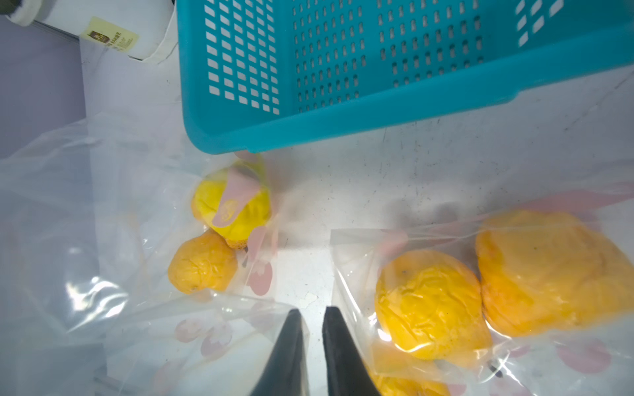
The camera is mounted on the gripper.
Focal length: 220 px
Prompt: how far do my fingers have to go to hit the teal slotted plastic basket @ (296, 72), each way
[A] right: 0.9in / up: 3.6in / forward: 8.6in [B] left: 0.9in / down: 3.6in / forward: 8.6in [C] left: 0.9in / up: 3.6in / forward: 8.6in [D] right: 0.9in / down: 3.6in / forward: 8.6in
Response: [C]

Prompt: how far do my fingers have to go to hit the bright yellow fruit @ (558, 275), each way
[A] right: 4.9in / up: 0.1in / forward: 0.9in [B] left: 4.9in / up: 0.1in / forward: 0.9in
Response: [A]

